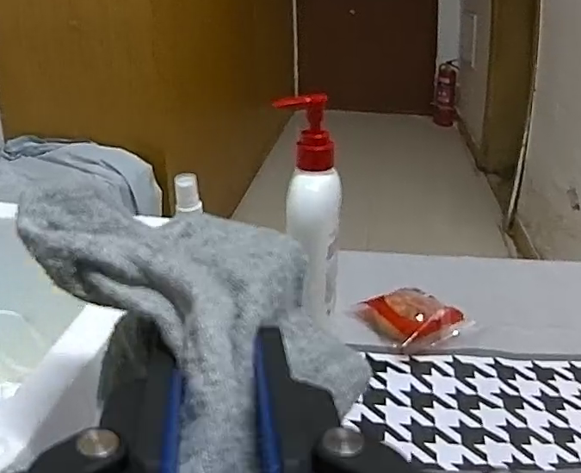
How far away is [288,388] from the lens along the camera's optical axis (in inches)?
3.71

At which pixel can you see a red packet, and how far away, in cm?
(411, 314), 43.4 cm

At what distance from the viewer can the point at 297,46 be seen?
12.286 feet

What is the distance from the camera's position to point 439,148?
3200 mm

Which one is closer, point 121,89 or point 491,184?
point 121,89

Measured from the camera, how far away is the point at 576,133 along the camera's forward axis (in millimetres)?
1493

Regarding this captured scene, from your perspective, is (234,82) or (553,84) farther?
(234,82)

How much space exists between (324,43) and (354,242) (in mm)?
2102

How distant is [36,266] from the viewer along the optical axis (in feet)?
0.958

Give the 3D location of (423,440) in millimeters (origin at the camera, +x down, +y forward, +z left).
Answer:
(142, 342, -96)

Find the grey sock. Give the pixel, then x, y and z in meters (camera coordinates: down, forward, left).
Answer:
(209, 309), at (0.015, 0.106, 0.016)

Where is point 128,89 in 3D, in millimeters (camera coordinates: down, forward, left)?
(-422, 1423, 459)

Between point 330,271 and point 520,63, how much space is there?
255.3cm

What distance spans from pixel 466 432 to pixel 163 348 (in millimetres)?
310

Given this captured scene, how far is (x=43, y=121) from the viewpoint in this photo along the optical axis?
1.517m

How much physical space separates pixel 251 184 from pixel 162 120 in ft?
4.049

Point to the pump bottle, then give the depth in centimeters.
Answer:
(314, 214), 37.4 centimeters

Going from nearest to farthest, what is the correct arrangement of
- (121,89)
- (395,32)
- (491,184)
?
(121,89)
(491,184)
(395,32)

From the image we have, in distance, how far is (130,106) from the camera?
1448mm

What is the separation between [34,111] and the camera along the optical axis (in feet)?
4.931
